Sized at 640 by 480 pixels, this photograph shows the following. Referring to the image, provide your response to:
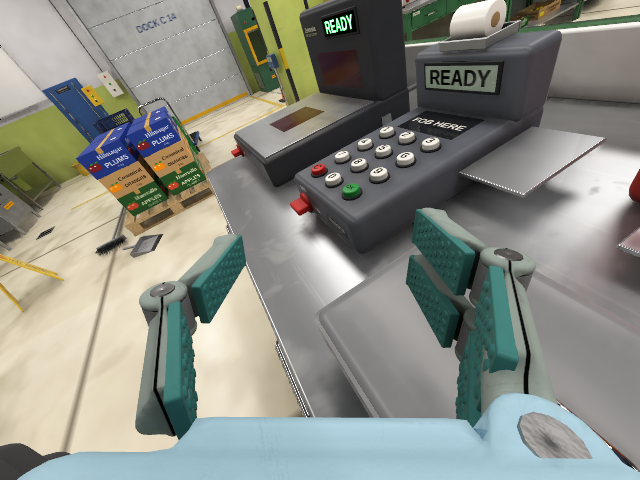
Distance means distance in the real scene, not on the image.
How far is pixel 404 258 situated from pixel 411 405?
120mm

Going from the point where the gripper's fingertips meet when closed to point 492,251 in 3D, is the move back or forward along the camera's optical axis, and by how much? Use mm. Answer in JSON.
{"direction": "back", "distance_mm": 45}

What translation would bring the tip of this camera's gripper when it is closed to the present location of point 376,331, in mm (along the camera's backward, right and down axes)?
(-68, 40, 61)

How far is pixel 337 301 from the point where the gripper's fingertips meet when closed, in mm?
111

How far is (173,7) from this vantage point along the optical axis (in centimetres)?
512.5

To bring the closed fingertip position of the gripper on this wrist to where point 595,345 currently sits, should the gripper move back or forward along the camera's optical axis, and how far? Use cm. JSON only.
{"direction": "forward", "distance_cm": 2.2}

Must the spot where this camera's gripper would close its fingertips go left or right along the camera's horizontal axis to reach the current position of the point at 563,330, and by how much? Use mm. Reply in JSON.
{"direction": "right", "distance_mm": 149}

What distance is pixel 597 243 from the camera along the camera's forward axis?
28.1 centimetres

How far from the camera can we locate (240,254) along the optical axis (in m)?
0.13

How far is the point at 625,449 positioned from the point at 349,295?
0.17 m

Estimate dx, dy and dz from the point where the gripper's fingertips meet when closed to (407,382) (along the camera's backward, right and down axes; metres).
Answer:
(-0.038, 0.053, 0.083)

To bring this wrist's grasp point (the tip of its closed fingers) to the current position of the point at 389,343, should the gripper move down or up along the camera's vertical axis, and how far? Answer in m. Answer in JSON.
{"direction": "down", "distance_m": 0.066}

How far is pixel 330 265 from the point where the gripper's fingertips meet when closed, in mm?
247

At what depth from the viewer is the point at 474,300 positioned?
3.51 inches

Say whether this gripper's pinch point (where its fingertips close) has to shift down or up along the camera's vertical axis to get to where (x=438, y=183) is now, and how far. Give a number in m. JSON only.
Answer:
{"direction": "up", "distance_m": 0.088}

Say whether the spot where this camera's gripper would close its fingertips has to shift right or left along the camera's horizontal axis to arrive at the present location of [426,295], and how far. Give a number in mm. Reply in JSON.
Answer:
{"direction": "right", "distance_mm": 45}

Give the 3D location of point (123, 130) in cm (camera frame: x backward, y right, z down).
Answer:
(-263.5, -199.8, -111.3)

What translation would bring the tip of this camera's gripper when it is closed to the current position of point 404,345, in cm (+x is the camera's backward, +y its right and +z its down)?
(-5.5, 5.7, 6.6)

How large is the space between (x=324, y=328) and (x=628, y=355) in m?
0.18

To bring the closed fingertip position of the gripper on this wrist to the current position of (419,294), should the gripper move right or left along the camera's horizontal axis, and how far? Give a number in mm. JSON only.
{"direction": "right", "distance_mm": 45}
